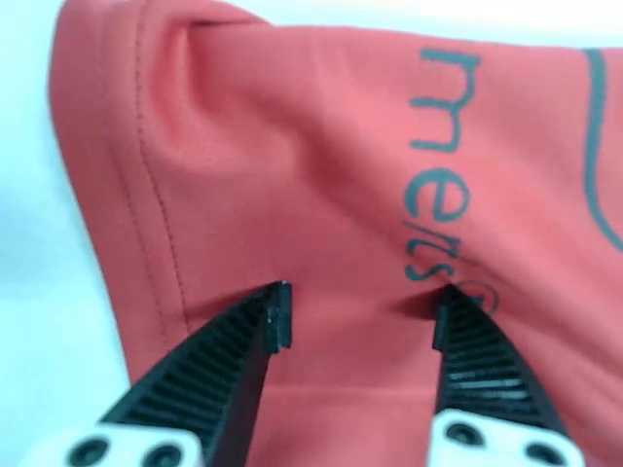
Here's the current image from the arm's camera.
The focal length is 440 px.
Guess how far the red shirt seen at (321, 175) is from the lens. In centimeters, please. 10.5 centimeters
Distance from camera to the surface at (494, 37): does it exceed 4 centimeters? yes
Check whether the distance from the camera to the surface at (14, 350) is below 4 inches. no
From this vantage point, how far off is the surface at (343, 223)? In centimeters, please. 11.2 centimeters
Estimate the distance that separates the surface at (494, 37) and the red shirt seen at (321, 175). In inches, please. 1.9 inches
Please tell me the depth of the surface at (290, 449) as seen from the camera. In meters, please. 0.144 meters
